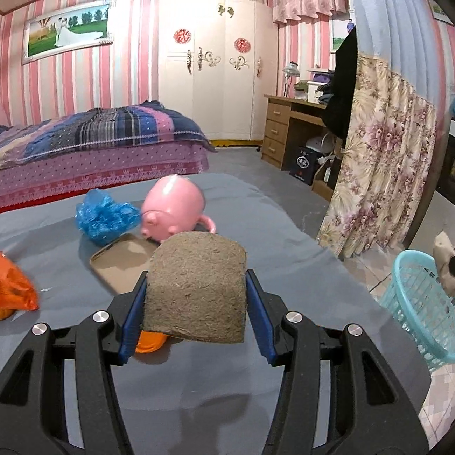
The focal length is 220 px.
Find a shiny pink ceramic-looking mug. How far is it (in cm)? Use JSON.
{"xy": [174, 204], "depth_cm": 25.4}
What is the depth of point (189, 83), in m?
2.090
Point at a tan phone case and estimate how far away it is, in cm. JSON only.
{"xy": [119, 264], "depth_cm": 24.5}
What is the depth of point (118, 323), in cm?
7.1
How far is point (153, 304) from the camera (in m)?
0.095
